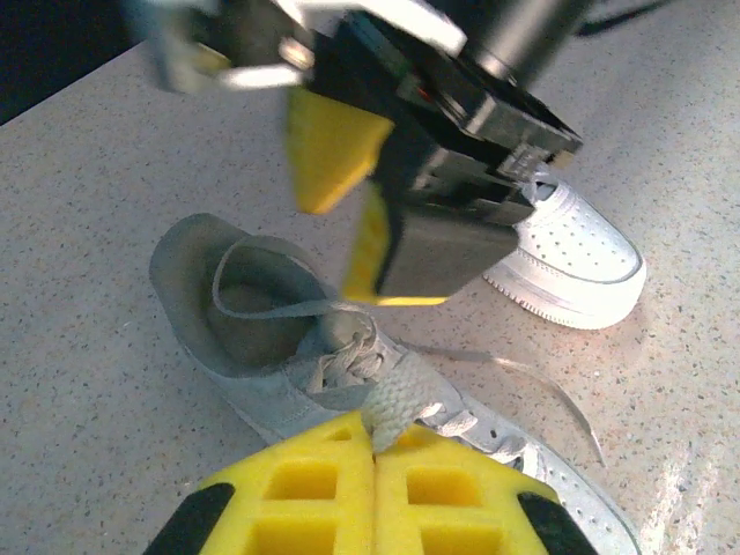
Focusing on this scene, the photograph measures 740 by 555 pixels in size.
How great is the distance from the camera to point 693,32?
0.503m

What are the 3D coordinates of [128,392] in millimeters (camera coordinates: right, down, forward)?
(-160, 77, 296)

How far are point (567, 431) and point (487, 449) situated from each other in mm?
107

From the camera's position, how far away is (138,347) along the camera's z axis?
1.027 feet

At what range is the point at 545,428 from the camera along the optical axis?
10.94 inches

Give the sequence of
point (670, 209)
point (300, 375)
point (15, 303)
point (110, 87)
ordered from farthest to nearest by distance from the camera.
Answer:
point (110, 87) → point (670, 209) → point (15, 303) → point (300, 375)

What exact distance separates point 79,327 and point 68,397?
0.052 metres

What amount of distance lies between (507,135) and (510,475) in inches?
3.39

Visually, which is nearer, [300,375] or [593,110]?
[300,375]

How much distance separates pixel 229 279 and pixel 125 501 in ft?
0.476

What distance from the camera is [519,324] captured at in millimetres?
317

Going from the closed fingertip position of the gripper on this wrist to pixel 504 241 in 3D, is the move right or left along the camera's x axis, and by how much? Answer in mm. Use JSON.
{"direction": "right", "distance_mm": 45}

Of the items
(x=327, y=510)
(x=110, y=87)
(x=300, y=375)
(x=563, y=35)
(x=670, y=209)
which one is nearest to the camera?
(x=327, y=510)

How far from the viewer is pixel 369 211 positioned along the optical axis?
146mm

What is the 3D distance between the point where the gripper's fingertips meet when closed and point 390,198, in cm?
7.0

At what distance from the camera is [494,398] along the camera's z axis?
0.289 meters

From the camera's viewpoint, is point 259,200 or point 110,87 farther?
point 110,87

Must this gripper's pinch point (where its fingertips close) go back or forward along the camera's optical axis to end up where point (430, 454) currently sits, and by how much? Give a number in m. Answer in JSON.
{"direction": "back", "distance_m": 0.019}

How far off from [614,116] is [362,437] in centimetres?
46.3

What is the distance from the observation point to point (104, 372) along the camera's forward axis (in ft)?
0.997

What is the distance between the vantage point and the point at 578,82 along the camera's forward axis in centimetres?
46.0

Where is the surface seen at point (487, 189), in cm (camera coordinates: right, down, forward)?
(3.7, -2.7, 14.0)

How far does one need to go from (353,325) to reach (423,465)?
130mm

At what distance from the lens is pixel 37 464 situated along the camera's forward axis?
0.897 feet

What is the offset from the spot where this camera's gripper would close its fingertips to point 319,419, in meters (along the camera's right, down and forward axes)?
(-0.023, 0.028, 0.104)

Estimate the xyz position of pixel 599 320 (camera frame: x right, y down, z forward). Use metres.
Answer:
(0.153, 0.029, 0.298)
